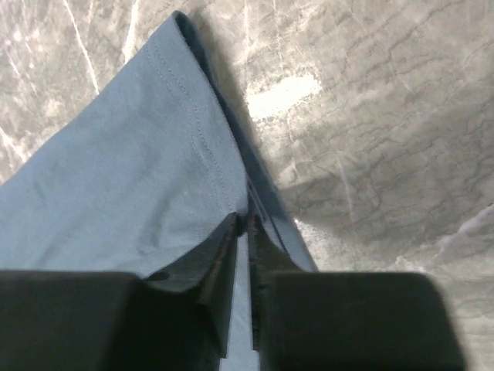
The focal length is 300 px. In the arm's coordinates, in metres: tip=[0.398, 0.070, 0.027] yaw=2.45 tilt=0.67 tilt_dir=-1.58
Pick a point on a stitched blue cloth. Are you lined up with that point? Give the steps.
Stitched blue cloth: pixel (137, 179)
Going straight down, the gripper lands at: (249, 215)
Gap right in the picture ≈ -0.077 m
Gap up in the picture ≈ 0.007 m
Picture right, in the arm's axes = (cos(yaw), sin(yaw)) = (cos(2.45), sin(2.45)) = (-0.770, 0.638)
Picture up, in the arm's axes = (-sin(yaw), cos(yaw)) = (-0.638, -0.770)
Move = gap right × picture right + gap up × picture up = -0.077 × (-0.770, 0.638) + 0.007 × (-0.638, -0.770) = (0.055, -0.055) m
New position = tip + move = (0.398, 0.070) + (0.055, -0.055) = (0.453, 0.015) m
Length of the move = √(0.055² + (-0.055)²) = 0.078 m
Lined up (within 0.02 m)? 0.078 ≥ 0.02, so no
